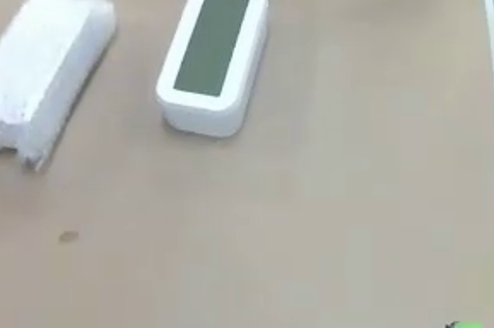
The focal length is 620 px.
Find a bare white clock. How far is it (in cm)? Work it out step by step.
Position in the image: (214, 55)
Edges: (172, 45), (256, 66)
Apparent size = sqrt((256 - 172)^2 + (66 - 45)^2) = 87 px
Actual size ≈ 7.4 cm
Depth = focal length * actual size / apparent size = 620 * 7.4 / 87 = 52.7 cm
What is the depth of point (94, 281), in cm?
48.4
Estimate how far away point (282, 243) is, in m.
0.48
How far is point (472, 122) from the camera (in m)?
0.52
